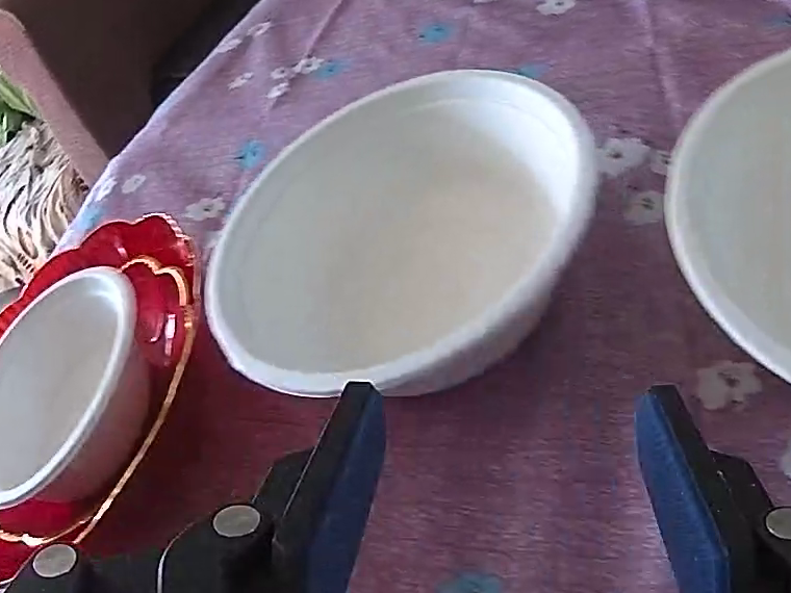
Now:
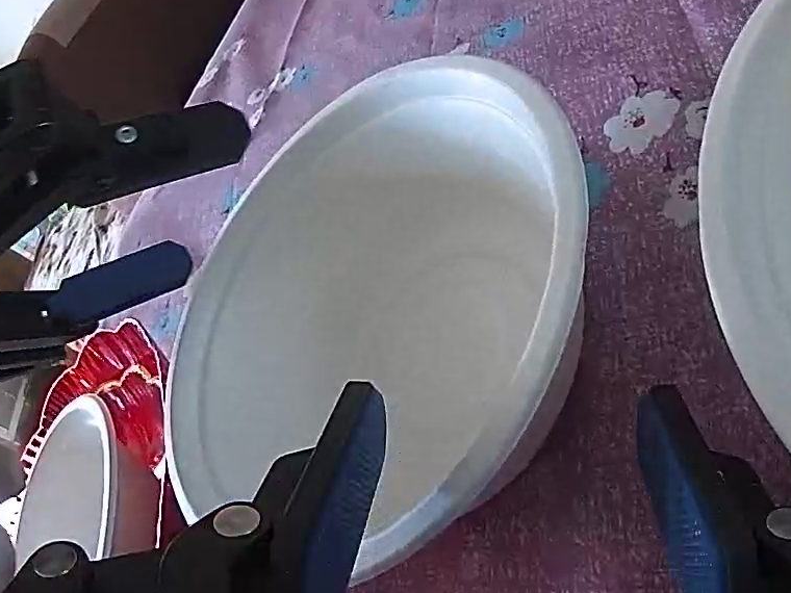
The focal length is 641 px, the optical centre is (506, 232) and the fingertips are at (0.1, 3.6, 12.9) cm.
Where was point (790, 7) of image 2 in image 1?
[737, 100]
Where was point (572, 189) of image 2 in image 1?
[582, 185]
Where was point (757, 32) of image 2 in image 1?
[711, 113]
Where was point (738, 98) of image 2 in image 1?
[694, 153]
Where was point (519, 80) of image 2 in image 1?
[557, 100]
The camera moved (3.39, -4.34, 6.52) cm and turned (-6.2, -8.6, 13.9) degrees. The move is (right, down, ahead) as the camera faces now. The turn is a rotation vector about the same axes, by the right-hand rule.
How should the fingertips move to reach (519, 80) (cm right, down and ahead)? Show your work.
Same point in image 1: (557, 100)
Lens distortion: small
Without the rotation = (557, 100) rotated by (6.2, 8.6, -13.9) degrees = (614, 2)
Disparity in x = 614 - 519 = 95 px
Pixels from centre = 614 - 506 = 108 px
Depth = (focal length * move right - pixels from centre * move ahead) / disparity = (641 * 3.39 - 108 * 6.52) / 95 = (2172.99 - 704.16) / 95 = 1468.83 / 95 = 15.5 cm
Right of the camera = (x - centre x) * depth / focal length = (519 - 506) * 15.5 / 641 = 0.3 cm
Down from the camera = (y - centre y) * depth / focal length = (80 - 232) * 15.5 / 641 = -3.7 cm
From the fingertips = (right, down, depth) - fingertips = (0.3, -3.7, 15.5) - (0.1, 3.6, 12.9) = (0.2, -7.3, 2.6) cm
Between the fingers? no
